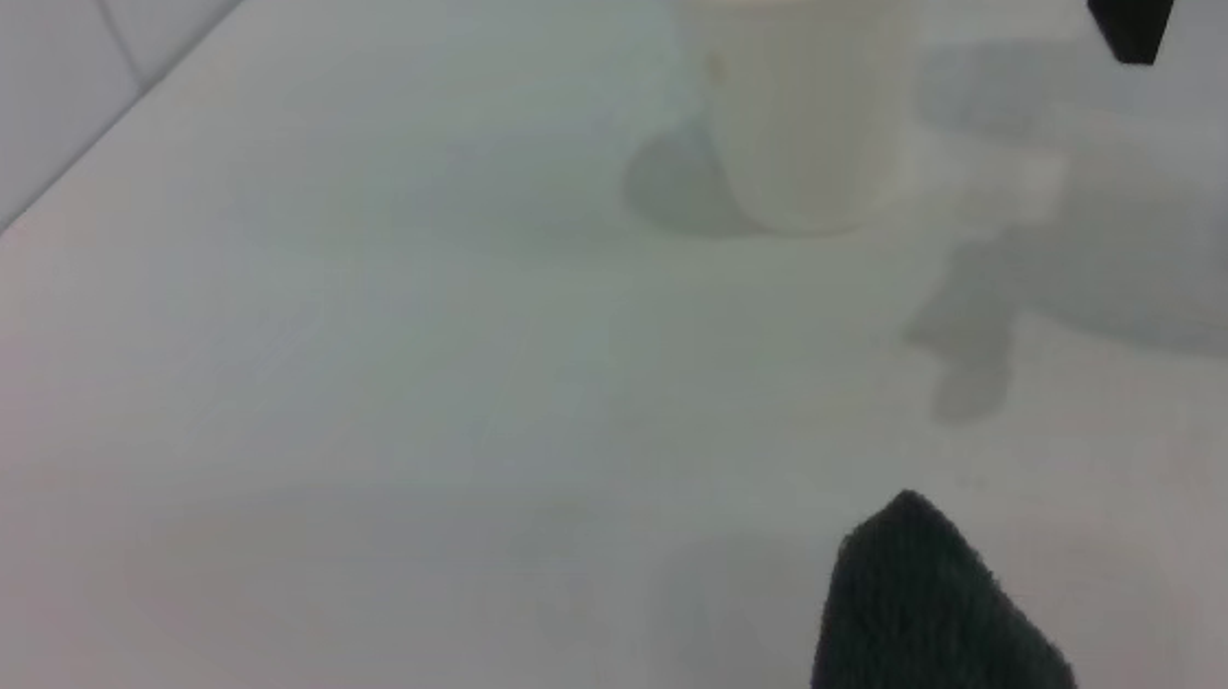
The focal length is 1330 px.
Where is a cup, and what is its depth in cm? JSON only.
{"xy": [817, 42], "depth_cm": 33.6}
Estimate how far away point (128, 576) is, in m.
0.33
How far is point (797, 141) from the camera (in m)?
0.36
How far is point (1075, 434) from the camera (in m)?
0.31
